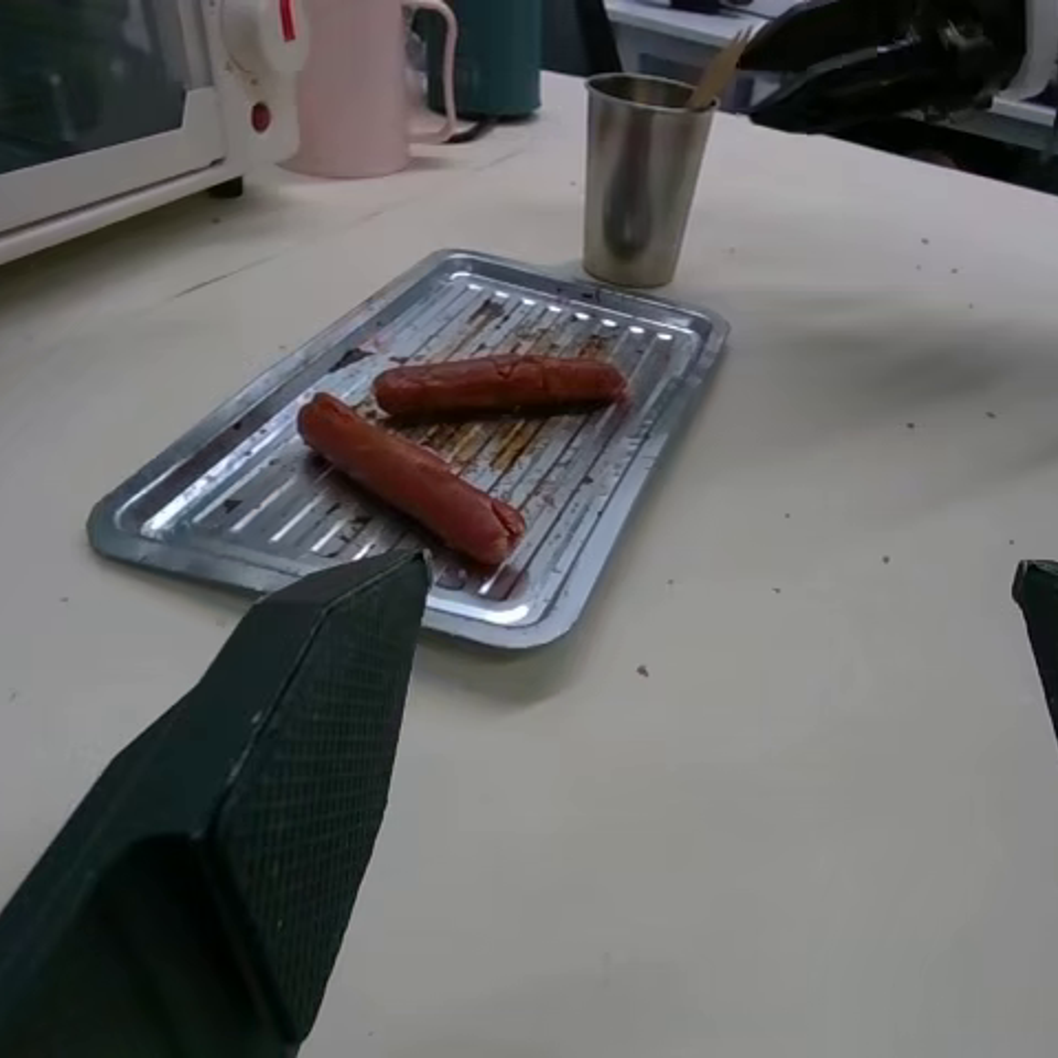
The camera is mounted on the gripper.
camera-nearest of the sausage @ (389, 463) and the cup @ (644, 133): sausage
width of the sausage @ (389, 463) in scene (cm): 2
